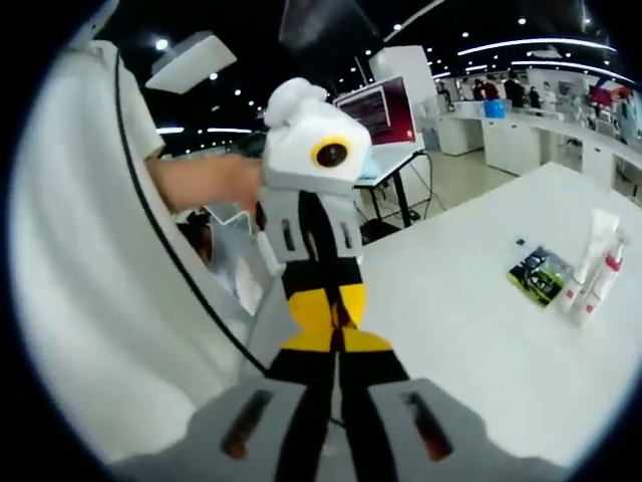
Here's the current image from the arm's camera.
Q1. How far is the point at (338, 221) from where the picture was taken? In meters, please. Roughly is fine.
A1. 0.16

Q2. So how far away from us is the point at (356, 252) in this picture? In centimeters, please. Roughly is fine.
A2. 16

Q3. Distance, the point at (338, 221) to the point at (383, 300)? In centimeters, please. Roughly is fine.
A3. 28

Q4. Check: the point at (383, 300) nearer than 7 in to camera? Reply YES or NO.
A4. NO

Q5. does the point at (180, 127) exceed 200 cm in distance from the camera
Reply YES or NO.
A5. YES

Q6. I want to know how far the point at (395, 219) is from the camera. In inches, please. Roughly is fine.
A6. 81

